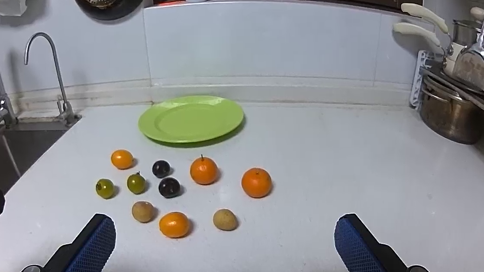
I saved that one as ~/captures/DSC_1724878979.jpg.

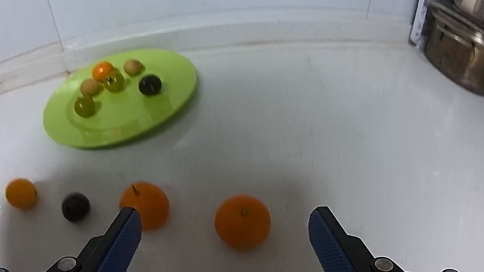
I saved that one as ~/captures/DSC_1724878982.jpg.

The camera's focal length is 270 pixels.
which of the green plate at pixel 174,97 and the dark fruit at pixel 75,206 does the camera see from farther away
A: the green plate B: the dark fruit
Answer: A
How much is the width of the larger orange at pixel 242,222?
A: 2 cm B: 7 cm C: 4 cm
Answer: C
